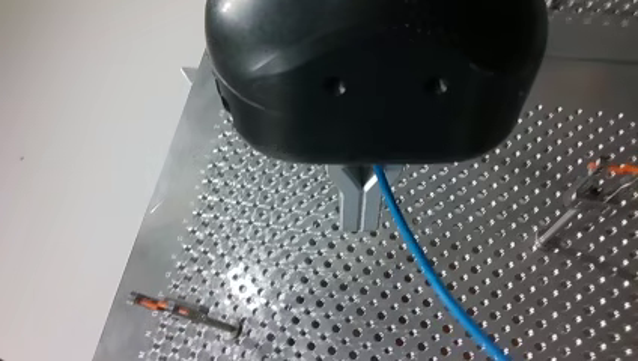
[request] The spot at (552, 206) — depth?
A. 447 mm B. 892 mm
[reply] A
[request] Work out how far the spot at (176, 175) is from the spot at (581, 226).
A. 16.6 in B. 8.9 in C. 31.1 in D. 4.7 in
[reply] A
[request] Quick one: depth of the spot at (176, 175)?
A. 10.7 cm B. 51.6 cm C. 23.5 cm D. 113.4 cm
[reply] B
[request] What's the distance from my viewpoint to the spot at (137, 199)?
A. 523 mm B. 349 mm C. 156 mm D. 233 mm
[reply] A
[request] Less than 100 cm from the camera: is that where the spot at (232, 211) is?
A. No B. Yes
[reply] B
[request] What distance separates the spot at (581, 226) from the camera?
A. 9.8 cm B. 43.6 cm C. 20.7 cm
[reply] B
